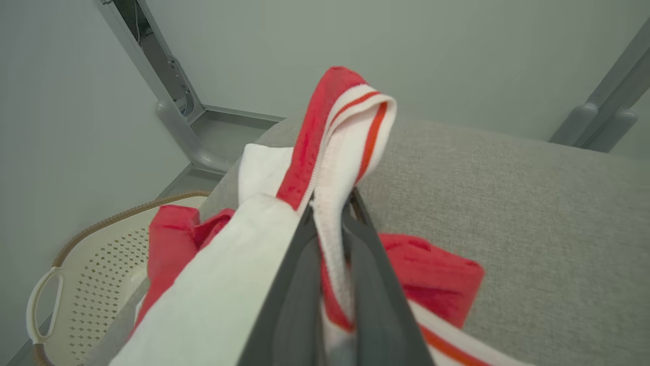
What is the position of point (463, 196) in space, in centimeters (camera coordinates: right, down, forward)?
(9.8, 1.5, 17.6)

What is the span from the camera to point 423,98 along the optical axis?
1.717 feet

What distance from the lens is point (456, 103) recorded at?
50.6 centimetres

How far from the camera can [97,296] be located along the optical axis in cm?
43.6

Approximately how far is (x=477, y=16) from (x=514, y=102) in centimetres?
18.2

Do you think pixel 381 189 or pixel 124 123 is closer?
pixel 381 189

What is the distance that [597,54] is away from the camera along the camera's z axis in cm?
36.4

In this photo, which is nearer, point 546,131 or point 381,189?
point 381,189

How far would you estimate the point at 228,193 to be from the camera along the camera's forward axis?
227 mm

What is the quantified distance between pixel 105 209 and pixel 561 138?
89.1 centimetres

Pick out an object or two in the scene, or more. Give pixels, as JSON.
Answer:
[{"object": "red-and-white garment", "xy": [325, 127]}]

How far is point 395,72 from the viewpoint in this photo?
1.644 ft

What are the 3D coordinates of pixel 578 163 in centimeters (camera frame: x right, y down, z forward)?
(20.1, -1.0, 19.2)

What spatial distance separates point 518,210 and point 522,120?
432 mm

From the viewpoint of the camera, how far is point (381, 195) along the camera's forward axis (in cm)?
18.4

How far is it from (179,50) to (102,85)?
1.065 feet

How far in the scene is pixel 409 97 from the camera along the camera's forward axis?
530mm
